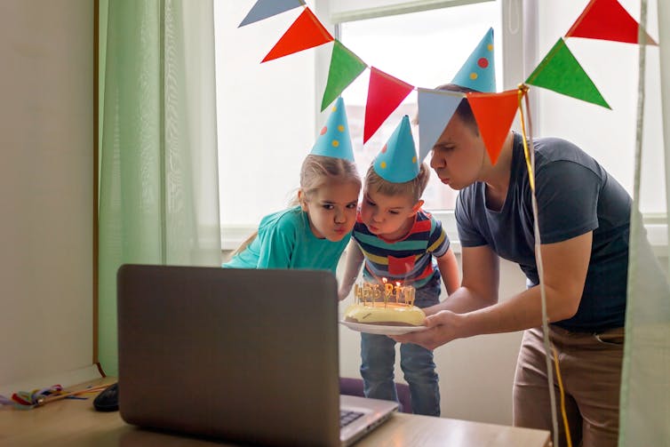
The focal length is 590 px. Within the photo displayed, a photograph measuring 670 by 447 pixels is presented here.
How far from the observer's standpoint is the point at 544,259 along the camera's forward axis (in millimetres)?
1282

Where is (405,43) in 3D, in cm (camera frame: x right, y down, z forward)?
(26, -67, 220)

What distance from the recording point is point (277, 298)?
747 millimetres

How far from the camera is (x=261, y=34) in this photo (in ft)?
7.50

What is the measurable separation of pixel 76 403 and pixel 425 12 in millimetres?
1737

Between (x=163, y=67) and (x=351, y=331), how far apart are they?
1136 mm

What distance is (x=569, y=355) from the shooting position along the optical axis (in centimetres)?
142

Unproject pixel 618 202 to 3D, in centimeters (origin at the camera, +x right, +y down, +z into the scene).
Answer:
(64, -5, 134)

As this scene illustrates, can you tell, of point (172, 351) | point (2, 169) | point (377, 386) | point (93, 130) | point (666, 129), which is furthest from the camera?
point (377, 386)

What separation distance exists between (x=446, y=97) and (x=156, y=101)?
2.66 ft

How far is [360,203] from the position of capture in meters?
1.96

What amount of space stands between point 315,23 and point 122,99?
594 mm

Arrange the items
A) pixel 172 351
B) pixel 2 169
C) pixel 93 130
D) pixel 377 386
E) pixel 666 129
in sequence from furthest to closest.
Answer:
pixel 377 386 > pixel 93 130 > pixel 2 169 > pixel 666 129 > pixel 172 351

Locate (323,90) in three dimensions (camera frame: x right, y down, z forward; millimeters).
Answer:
(-46, -508, 2256)

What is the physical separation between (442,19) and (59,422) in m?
1.80

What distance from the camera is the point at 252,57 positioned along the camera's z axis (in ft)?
7.55

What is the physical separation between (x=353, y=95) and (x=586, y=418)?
4.64ft

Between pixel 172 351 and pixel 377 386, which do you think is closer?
pixel 172 351

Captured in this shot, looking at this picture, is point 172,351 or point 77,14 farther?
point 77,14

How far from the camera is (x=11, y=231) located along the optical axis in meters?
1.31

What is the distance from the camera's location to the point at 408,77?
2.19 meters

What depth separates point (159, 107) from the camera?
5.14 ft

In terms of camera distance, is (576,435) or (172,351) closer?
(172,351)
